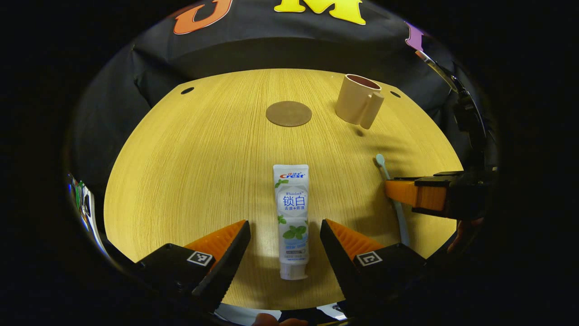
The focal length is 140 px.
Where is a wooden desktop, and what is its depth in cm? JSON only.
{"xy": [180, 172], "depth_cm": 18.5}
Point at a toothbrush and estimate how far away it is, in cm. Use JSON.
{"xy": [381, 159], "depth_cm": 21.0}
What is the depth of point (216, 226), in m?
0.15
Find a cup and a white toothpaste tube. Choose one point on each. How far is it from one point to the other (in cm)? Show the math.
Cup: pixel (354, 101), depth ≈ 22.6 cm
White toothpaste tube: pixel (291, 212), depth ≈ 13.7 cm
Difference across the image ≈ 22.6 cm
Depth difference = 22.6 - 13.7 = 8.9 cm
Straight-line distance = √(difference across the image² + depth difference²) = √(22.6² + 8.9²) = 24.3 cm
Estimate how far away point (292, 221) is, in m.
0.13
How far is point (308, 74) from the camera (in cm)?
41.7
